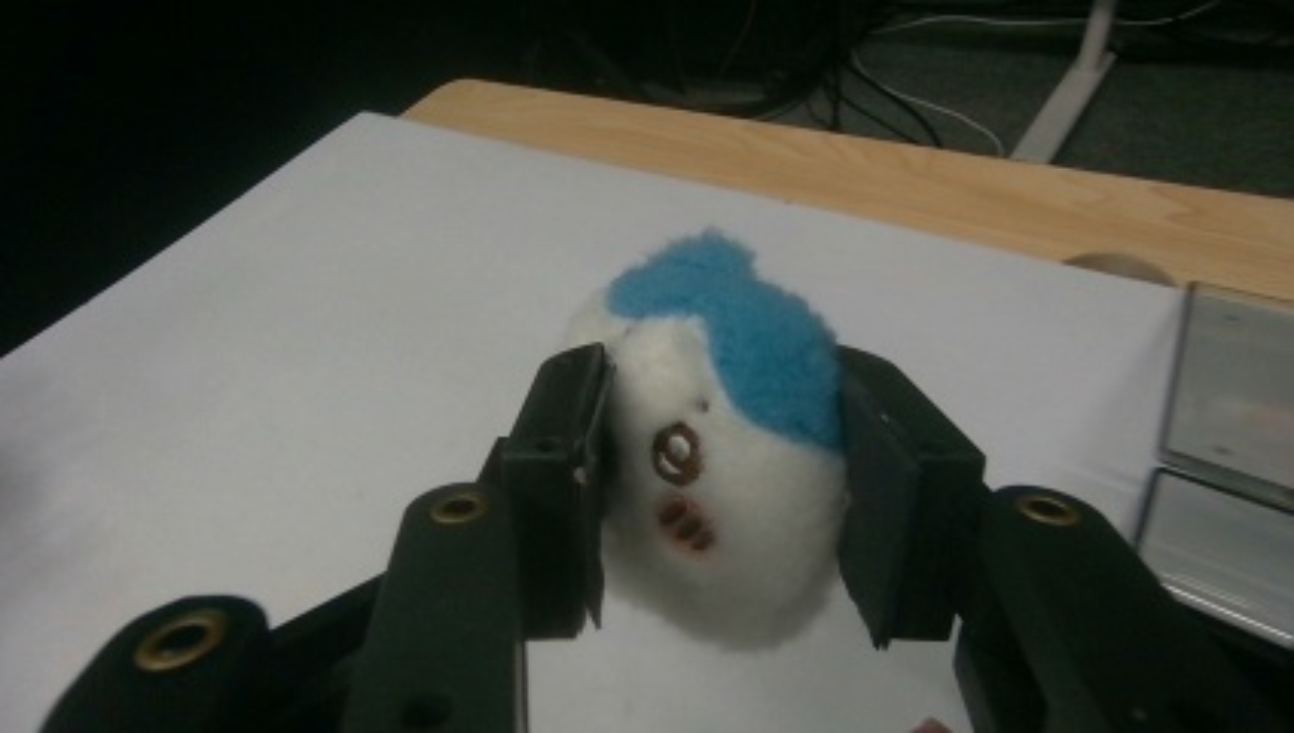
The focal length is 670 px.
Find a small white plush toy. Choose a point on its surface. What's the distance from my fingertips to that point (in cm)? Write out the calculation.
Where the fingertips would meet: at (698, 404), depth ≈ 11.2 cm
Small white plush toy: at (724, 493), depth ≈ 9.1 cm
Forward = object depth − fingertip depth = 9.1 − 11.2 = -2.1 cm
Right of the fingertips ≈ 0.2 cm
Down from the fingertips ≈ 1.1 cm
Distance = √(forward² + right² + down²) = √((-2.1)² + 0.2² + 1.1²) = 2.4 cm
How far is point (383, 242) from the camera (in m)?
0.418
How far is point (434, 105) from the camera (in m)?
0.580
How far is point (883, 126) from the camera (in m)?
1.467
